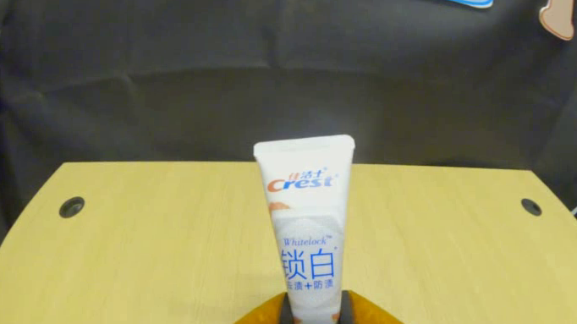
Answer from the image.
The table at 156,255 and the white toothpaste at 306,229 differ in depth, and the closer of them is the white toothpaste.
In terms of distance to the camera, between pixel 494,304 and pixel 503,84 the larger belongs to pixel 503,84.
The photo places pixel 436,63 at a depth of 46 cm.
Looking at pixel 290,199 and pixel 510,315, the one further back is pixel 510,315.
